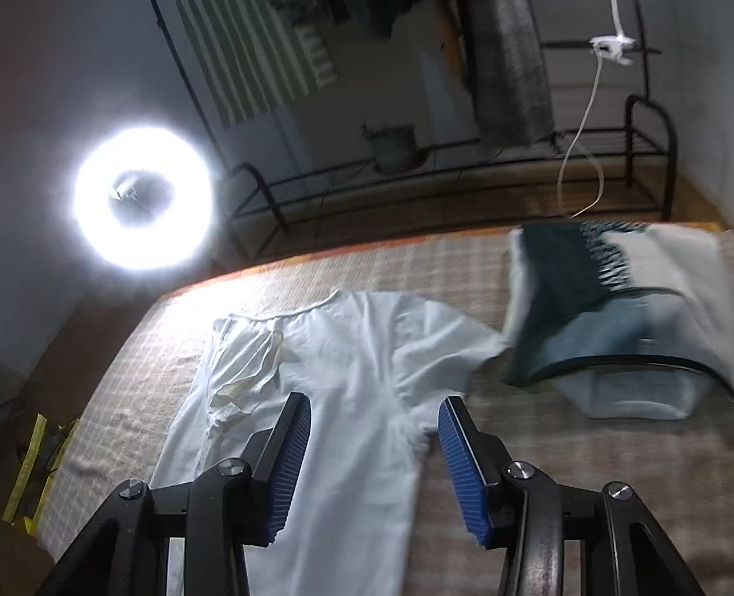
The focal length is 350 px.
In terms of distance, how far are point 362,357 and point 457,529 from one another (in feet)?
0.674

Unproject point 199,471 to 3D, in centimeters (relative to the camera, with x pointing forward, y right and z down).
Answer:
(30.6, -17.7, 18.1)

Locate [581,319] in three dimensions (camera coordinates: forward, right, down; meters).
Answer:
(0.262, 0.185, 0.018)

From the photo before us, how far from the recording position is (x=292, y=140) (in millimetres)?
1378

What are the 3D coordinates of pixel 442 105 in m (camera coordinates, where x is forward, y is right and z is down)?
(1.165, 0.285, -0.731)

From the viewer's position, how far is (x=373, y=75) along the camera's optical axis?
1130 mm

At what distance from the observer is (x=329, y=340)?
0.408m

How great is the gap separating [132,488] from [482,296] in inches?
14.66

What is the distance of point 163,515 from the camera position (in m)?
0.059

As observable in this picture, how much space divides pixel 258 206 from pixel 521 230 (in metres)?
1.080

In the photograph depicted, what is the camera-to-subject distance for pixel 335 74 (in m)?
0.845

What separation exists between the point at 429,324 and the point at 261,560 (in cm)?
28.8

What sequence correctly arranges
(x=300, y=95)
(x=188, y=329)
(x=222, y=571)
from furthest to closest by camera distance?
(x=300, y=95)
(x=188, y=329)
(x=222, y=571)

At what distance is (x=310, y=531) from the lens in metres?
0.234

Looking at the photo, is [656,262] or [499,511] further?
[656,262]

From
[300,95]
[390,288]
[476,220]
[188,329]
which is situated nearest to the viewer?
[390,288]

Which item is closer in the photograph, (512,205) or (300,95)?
(300,95)

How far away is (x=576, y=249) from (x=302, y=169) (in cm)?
135.8

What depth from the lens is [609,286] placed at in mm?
267

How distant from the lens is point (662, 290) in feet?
0.772

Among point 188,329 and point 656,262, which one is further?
point 188,329

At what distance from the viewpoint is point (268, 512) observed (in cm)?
6.6

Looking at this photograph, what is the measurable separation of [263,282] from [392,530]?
43.8cm
